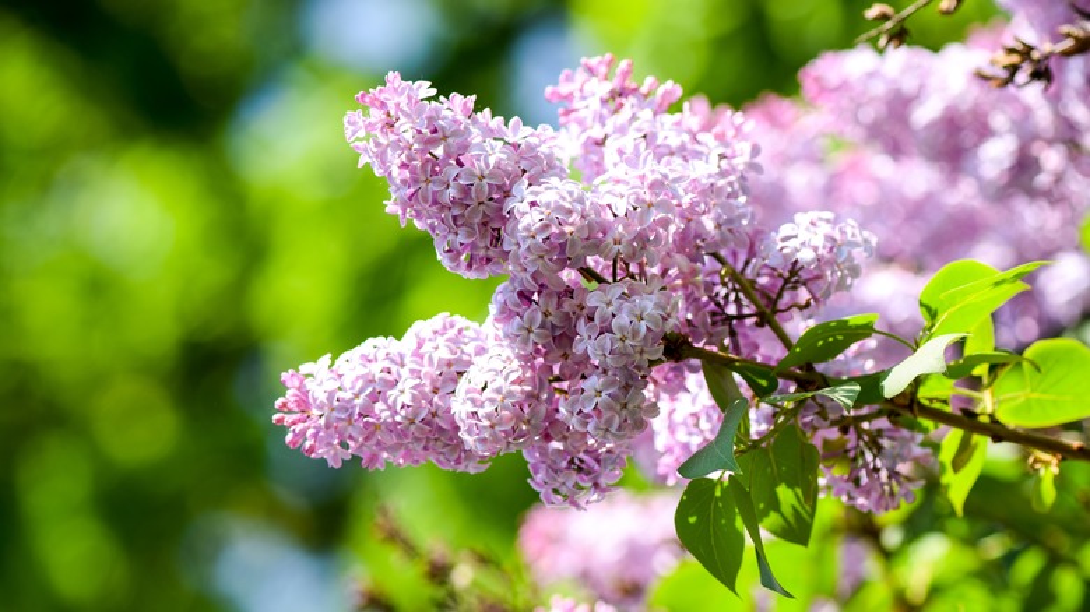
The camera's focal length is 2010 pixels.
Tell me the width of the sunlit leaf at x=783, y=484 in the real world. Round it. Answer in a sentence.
To grasp the sunlit leaf at x=783, y=484, the gripper must open about 3 cm.

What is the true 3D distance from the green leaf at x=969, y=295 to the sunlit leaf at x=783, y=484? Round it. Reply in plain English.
Straight-line distance, the green leaf at x=969, y=295 to the sunlit leaf at x=783, y=484: 11 cm.

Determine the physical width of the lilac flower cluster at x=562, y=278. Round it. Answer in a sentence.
The estimated width of the lilac flower cluster at x=562, y=278 is 17 cm.

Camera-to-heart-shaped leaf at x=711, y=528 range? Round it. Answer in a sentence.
The camera depth at the heart-shaped leaf at x=711, y=528 is 79 cm.

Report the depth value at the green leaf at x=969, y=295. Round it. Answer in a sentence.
Relative to the camera, the green leaf at x=969, y=295 sits at a depth of 81 cm.

